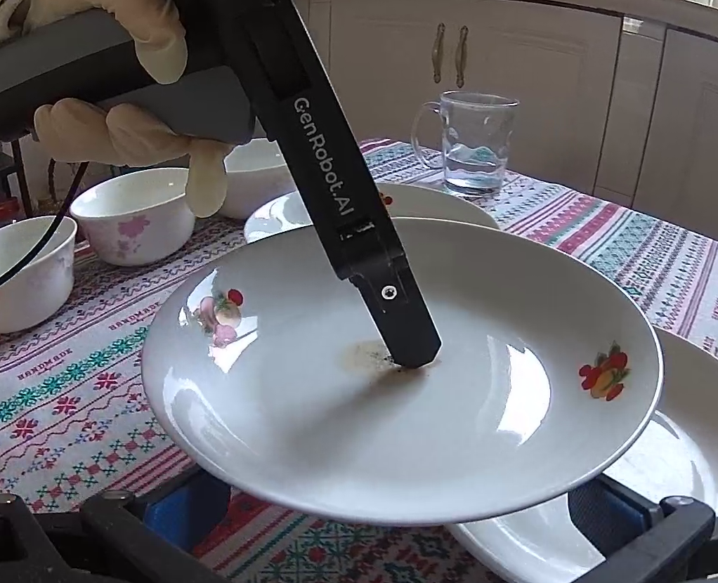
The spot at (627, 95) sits 34 inches from the camera.
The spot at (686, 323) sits 12 inches from the camera.
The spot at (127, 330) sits 12 inches from the camera.
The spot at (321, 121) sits 5 inches from the camera.
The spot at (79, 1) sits 6 inches from the camera.
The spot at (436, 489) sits 5 inches from the camera.
